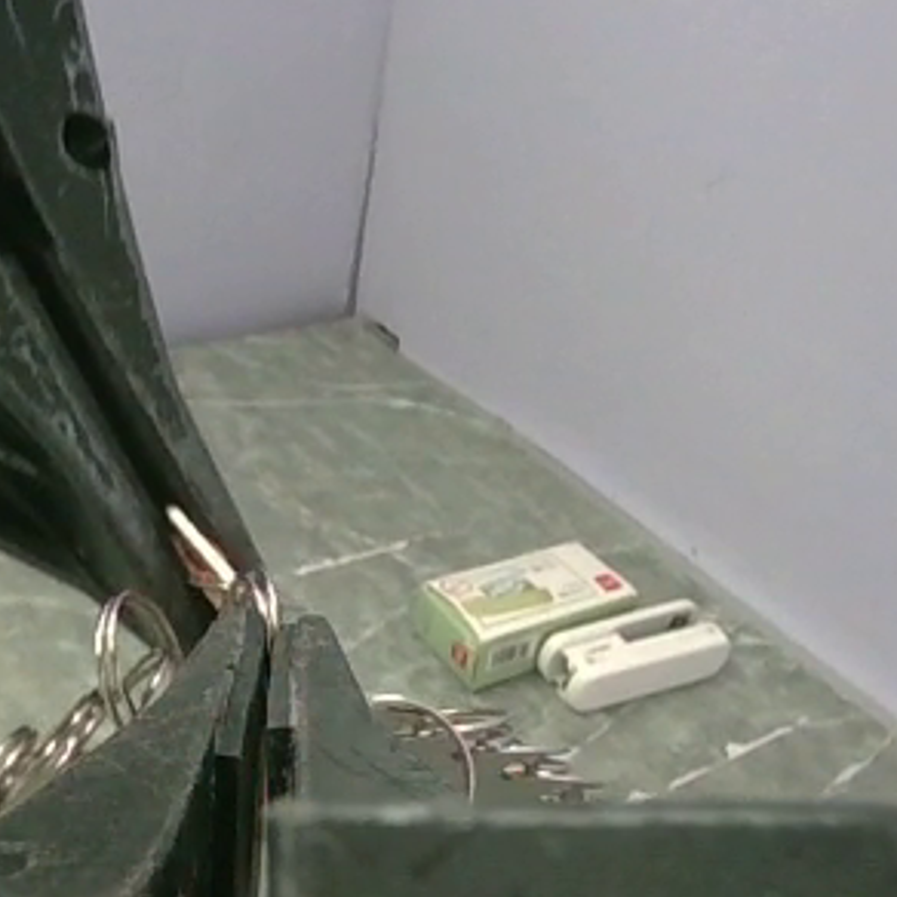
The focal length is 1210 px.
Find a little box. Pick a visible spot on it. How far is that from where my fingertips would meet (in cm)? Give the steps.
Where the fingertips would meet: at (299, 626), depth ≈ 14.9 cm
Little box: at (523, 612), depth ≈ 64.1 cm
Forward = object depth - fingertip depth = 64.1 - 14.9 = 49.2 cm
Right of the fingertips ≈ 10.9 cm
Down from the fingertips ≈ 4.9 cm
Total distance = √(forward² + right² + down²) = √(49.2² + 10.9² + 4.9²) = 50.6 cm
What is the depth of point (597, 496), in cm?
81.9
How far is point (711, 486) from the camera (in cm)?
75.9
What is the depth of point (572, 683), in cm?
62.1
